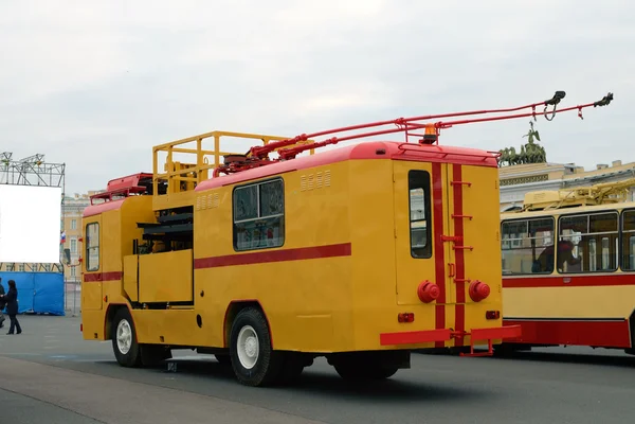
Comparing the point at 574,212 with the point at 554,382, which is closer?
the point at 554,382

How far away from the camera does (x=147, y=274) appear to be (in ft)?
51.9

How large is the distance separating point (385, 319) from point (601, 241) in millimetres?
7330

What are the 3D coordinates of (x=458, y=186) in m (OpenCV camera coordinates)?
(1.72, -0.32, 12.12)

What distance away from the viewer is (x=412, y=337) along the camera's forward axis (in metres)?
11.2

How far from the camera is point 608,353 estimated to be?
67.1 feet

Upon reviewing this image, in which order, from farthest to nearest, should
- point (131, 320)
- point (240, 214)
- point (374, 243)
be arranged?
point (131, 320) → point (240, 214) → point (374, 243)

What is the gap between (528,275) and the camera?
61.0ft

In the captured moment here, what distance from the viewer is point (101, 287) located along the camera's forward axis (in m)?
17.5

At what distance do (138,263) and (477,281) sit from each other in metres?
6.37

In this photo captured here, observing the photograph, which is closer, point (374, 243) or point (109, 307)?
point (374, 243)

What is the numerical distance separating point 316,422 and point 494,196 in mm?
4172

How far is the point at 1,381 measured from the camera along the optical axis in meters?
14.1

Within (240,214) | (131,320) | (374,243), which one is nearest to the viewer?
(374,243)

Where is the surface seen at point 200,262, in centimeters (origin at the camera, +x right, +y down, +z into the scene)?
(-169, 73, 1432)

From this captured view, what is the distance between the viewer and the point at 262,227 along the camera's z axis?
1295 cm

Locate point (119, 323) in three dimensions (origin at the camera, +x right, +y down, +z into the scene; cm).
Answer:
(-339, 191, 1697)

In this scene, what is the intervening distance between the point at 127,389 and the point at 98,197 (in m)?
6.15

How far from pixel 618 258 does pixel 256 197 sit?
23.2 ft

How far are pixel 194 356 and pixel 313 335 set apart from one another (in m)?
8.10

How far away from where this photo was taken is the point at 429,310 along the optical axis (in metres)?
11.6

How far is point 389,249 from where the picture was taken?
1139 cm

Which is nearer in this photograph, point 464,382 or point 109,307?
point 464,382
